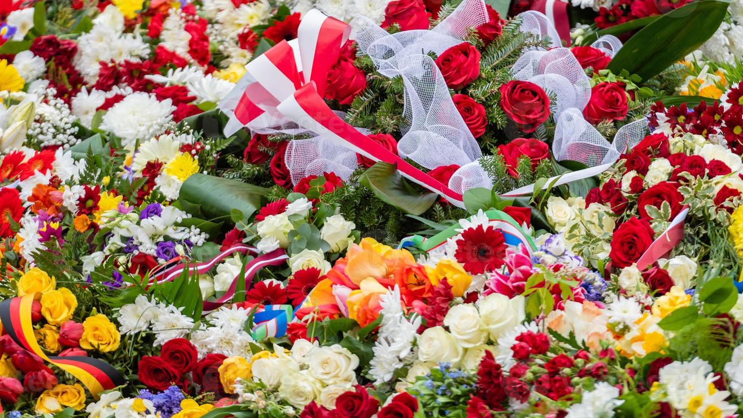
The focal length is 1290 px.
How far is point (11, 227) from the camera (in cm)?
178.3
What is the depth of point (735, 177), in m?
1.636
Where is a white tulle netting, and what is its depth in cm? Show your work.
Pixel: (425, 85)
Edge pixels: (416, 30), (441, 164)
Apparent size = √((441 − 416)² + (164 − 30)²) = 136 px
Real size ≈ 18.9 cm
Distance from the camera = focal length × real size ÷ apparent size = 1290 × 18.9 ÷ 136 = 179.3 cm
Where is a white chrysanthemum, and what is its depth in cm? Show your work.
Pixel: (138, 117)
Edge pixels: (101, 127), (174, 108)
Apparent size = √((174 − 101)² + (127 − 108)²) = 75 px
Real size ≈ 11.6 cm
Distance from the camera = focal length × real size ÷ apparent size = 1290 × 11.6 ÷ 75 = 199.5 cm
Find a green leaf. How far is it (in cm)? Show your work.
Pixel: (669, 39)
Edge pixels: (613, 72), (727, 4)
Apparent size = √((727 − 613)² + (72 − 4)²) = 133 px
Real size ≈ 19.7 cm
Distance from the camera = focal length × real size ÷ apparent size = 1290 × 19.7 ÷ 133 = 191.1 cm
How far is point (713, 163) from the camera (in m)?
1.642
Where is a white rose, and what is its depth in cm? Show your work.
Pixel: (332, 365)
Edge pixels: (305, 359), (354, 369)
Apparent size = √((354 − 305)² + (369 − 359)²) = 50 px
Real size ≈ 5.8 cm
Distance from the camera = focal length × real size ÷ apparent size = 1290 × 5.8 ÷ 50 = 149.6 cm
